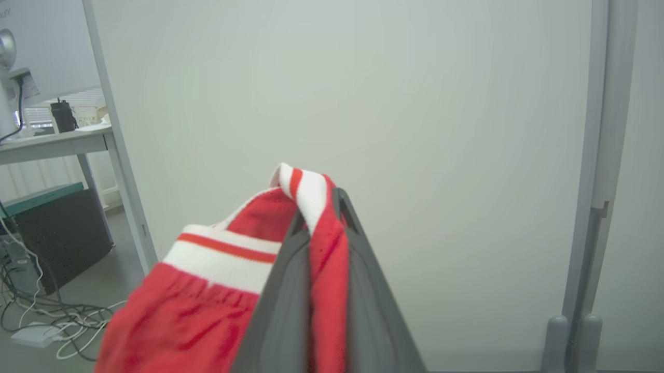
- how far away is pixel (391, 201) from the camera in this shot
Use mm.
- about 527 millimetres
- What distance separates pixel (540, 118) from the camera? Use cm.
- about 45 centimetres
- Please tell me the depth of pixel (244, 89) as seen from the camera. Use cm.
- about 51 centimetres
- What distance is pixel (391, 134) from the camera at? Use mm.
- about 494 millimetres
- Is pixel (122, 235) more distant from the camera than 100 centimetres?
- yes
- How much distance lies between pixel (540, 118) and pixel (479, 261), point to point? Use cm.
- about 30 centimetres
